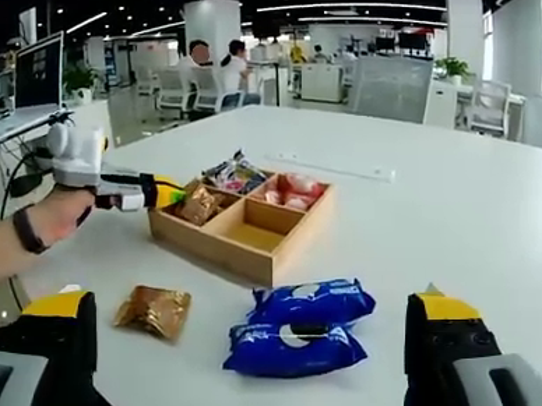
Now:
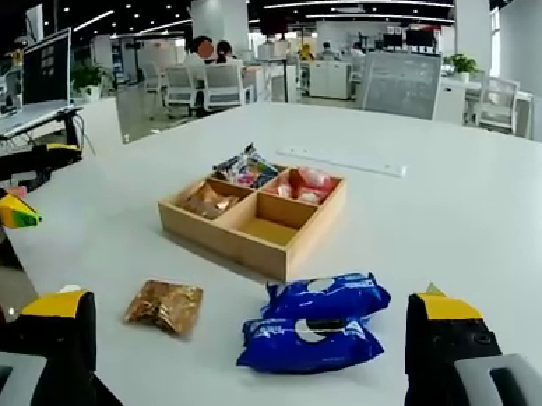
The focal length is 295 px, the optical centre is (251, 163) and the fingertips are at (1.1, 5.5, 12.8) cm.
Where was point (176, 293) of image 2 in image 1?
[165, 299]
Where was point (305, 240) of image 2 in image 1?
[291, 246]
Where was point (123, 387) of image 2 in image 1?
[113, 390]
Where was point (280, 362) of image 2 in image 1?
[264, 366]
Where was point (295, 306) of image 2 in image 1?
[281, 311]
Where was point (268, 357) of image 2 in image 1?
[254, 362]
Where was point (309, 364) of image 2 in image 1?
[293, 369]
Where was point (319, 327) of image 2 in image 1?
[303, 332]
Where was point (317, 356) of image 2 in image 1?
[301, 361]
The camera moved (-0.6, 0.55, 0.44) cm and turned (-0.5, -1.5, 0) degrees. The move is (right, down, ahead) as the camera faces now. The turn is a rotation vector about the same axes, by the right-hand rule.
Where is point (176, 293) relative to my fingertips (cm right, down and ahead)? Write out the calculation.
In image 1: (165, 299)
Lens distortion: too large to triangulate
Depth by eye ~ 27.7 cm
Right of the camera ~ -7.7 cm
Down from the camera ~ 13.5 cm
Offset = (right, down, depth) - fingertips = (-7.7, 13.5, 27.7) - (1.1, 5.5, 12.8) = (-8.8, 8.0, 14.9) cm
Between the fingers? no
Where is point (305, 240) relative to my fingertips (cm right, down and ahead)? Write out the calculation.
In image 1: (291, 246)
Lens distortion: small
With the camera's turn undone = (291, 246) rotated by (0.5, 1.5, 0) degrees = (299, 244)
Disparity in x = 299 - 305 = -6 px, too small to triangulate
Depth by eye ~ 33.1 cm
Right of the camera ~ 6.3 cm
Down from the camera ~ 9.0 cm
Offset = (right, down, depth) - fingertips = (6.3, 9.0, 33.1) - (1.1, 5.5, 12.8) = (5.2, 3.5, 20.3) cm
Between the fingers? no
